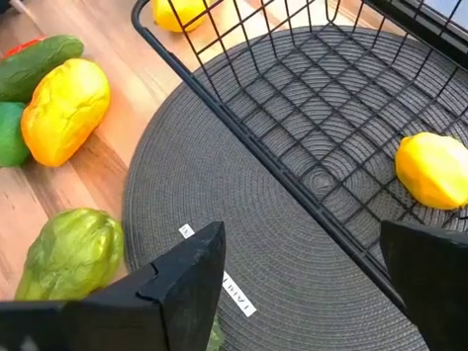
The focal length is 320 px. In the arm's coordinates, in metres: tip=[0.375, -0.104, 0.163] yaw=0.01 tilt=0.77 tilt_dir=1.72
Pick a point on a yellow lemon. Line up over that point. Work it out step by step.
Yellow lemon: at (164, 20)
Spot straight below the gripper: (315, 282)
Offset right in the picture ≈ -0.155 m
Offset up in the picture ≈ 0.279 m
Picture right, in the arm's axes = (cos(yaw), sin(yaw)) = (cos(0.01), sin(0.01)) = (1.000, 0.010)
Picture up, in the arm's axes = (-sin(yaw), cos(yaw)) = (-0.010, 1.000)
Move = offset right × picture right + offset up × picture up = -0.155 × (1.000, 0.010) + 0.279 × (-0.010, 1.000) = (-0.158, 0.277) m
Goal = tip + move = (0.375, -0.104) + (-0.158, 0.277) = (0.217, 0.173) m
Distance to move = √((-0.158)² + 0.277²) = 0.319 m
Lined up before the move (within 0.02 m)? 0.319 ≥ 0.02, so no
